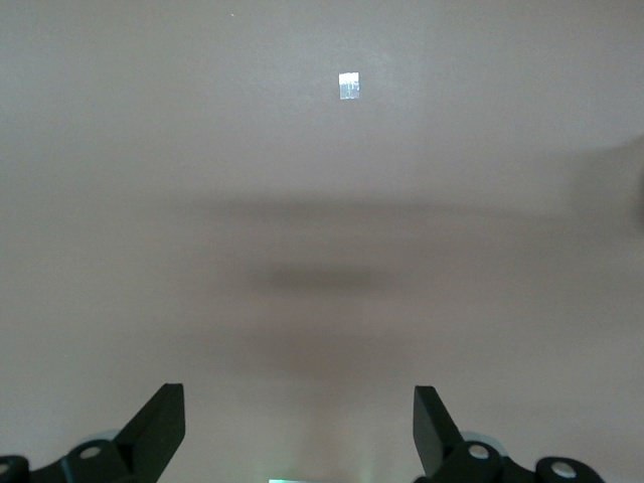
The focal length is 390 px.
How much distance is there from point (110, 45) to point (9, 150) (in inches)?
7.96

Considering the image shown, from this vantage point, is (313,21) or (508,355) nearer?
(313,21)

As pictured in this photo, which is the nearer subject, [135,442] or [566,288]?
[135,442]

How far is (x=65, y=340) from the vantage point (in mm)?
611

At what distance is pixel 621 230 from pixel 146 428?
2.081ft

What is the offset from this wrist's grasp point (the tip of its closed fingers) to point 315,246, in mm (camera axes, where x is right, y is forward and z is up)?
(-3, 389, 62)

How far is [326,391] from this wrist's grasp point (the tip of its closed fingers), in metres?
0.488

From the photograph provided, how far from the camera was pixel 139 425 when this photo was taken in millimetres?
120

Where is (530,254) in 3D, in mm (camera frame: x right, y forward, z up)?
(293, 552, -12)

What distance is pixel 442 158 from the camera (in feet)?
1.684

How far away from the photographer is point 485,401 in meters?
0.619

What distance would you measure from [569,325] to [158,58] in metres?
0.681

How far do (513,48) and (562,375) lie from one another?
1.586 ft

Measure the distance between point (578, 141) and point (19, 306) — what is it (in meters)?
0.837

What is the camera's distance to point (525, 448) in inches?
25.35

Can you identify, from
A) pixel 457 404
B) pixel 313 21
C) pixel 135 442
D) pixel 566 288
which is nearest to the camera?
pixel 135 442

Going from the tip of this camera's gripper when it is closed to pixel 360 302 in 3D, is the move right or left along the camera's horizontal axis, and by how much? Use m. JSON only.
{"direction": "right", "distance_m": 0.063}

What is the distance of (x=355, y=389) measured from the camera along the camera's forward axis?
0.618 meters

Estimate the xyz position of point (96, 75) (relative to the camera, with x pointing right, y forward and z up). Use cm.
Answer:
(-29.1, 49.1, 21.6)

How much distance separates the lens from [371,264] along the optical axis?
1.840 feet

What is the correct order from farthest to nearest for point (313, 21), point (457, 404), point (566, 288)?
point (457, 404) > point (566, 288) > point (313, 21)

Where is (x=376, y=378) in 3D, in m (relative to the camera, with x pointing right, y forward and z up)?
(0.081, 0.612, -0.209)

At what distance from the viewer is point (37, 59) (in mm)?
486

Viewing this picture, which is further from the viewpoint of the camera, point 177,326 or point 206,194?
point 177,326

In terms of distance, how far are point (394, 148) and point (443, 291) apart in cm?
21.9

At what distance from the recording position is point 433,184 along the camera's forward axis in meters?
0.524

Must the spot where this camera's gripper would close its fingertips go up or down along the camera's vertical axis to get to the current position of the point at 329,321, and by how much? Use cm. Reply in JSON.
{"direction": "down", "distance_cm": 5.2}
